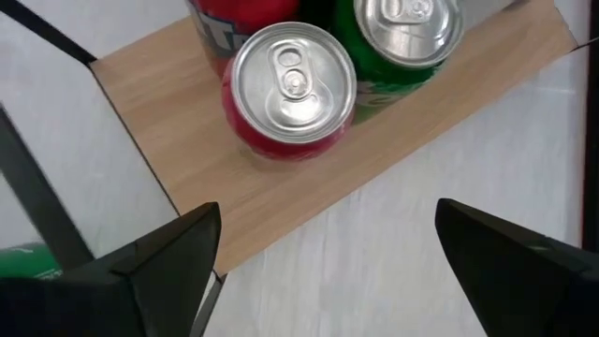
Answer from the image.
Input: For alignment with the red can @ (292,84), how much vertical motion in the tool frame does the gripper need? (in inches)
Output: up by 1.7 inches
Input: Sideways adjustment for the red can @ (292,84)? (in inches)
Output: left by 0.5 inches
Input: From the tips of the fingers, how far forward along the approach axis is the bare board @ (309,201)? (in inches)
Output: 5.3 inches
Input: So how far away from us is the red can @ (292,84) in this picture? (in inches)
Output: 5.3 inches
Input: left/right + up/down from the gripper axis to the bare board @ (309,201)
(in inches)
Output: left by 0.1 inches and down by 2.3 inches
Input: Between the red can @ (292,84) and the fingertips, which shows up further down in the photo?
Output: the fingertips
